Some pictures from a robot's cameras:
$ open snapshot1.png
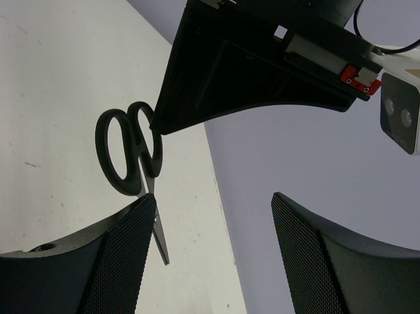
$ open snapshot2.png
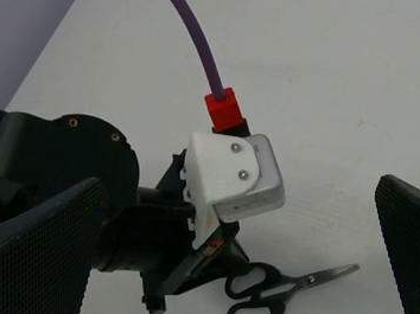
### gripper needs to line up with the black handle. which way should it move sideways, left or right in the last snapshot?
right

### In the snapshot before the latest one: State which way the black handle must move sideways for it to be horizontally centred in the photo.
right

